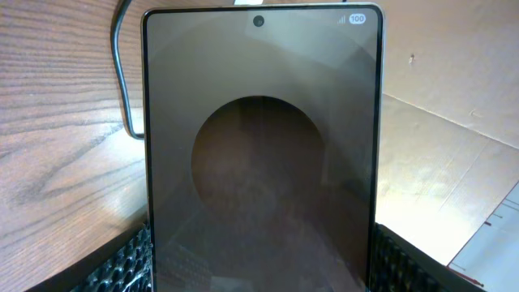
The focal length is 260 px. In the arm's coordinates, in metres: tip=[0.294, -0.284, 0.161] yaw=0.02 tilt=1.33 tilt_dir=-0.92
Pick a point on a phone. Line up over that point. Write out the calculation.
Phone: at (263, 72)
Spot straight below the gripper: (259, 239)
Gap right in the image ≈ 0.050 m
Gap up in the image ≈ 0.025 m
Image right, in the arm's axes = (cos(yaw), sin(yaw)) = (cos(0.02), sin(0.02)) = (1.000, 0.020)
Image up, in the arm's axes = (-sin(yaw), cos(yaw)) = (-0.020, 1.000)
Move = gap right × image right + gap up × image up = 0.050 × (1.000, 0.020) + 0.025 × (-0.020, 1.000) = (0.050, 0.026) m
Target = tip + move = (0.294, -0.284) + (0.050, 0.026) = (0.344, -0.258) m
Distance to move = √(0.050² + 0.026²) = 0.056 m
Lined up before moving (within 0.02 m)? 0.056 ≥ 0.02, so no
